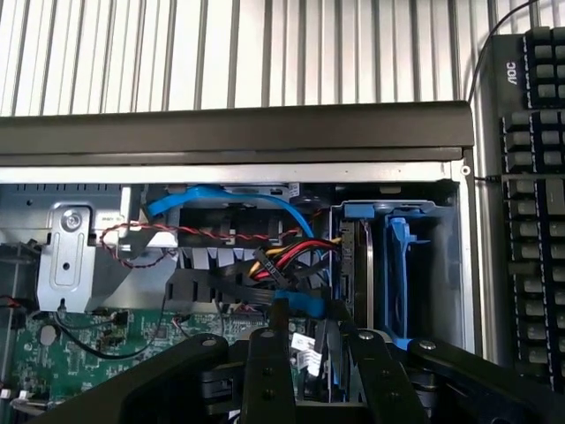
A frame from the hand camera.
The range from the camera to the black keyboard at pixel (x=530, y=202) is 303 millimetres.
The z-distance from the camera to the computer case at pixel (x=238, y=132) is 201 millimetres.
Going straight from the computer case at pixel (x=238, y=132) to the disk at pixel (x=364, y=266) covers 106 millimetres.
The nearer to the camera, of the spot at pixel (x=175, y=384) and the disk at pixel (x=364, y=266), is the spot at pixel (x=175, y=384).
The camera depth at the spot at pixel (x=463, y=382) is 88 millimetres.
The black keyboard at pixel (x=530, y=202) and the spot at pixel (x=508, y=139) sit about 63 millimetres from each other.
